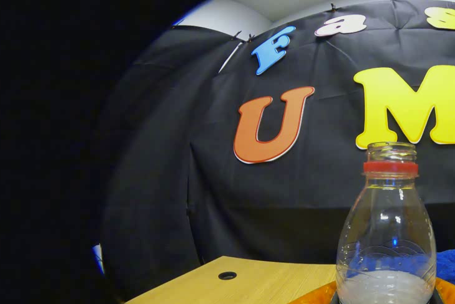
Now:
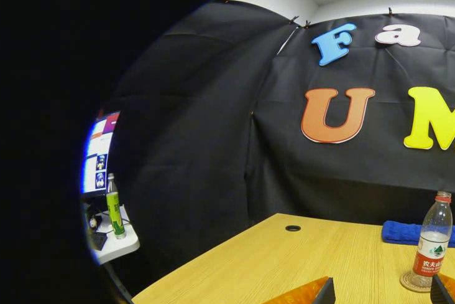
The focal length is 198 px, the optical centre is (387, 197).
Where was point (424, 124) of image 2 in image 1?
[381, 114]
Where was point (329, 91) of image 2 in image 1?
[263, 99]
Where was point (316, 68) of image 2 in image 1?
[252, 79]
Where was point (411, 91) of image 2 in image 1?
[357, 76]
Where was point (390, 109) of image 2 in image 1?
[334, 104]
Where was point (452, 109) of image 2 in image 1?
[415, 88]
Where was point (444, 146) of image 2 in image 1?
[414, 138]
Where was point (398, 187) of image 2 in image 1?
hidden
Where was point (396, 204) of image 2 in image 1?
hidden
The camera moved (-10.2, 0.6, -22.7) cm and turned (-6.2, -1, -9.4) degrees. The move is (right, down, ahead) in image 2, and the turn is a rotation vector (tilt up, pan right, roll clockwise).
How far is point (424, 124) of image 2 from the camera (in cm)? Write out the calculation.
Match in image 1: (381, 114)
Lens distortion: too large to triangulate
Depth by eye: about 68.0 cm
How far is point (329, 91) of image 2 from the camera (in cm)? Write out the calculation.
Match in image 1: (263, 99)
Lens distortion: too large to triangulate
Depth by eye: about 69.0 cm
